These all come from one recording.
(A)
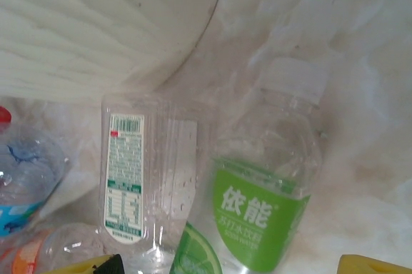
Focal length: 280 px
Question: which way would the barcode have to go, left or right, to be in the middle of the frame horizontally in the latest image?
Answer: right

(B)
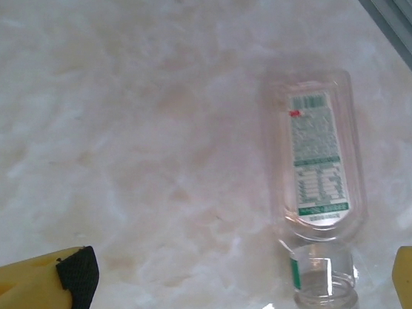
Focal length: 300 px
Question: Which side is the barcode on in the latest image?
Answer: right

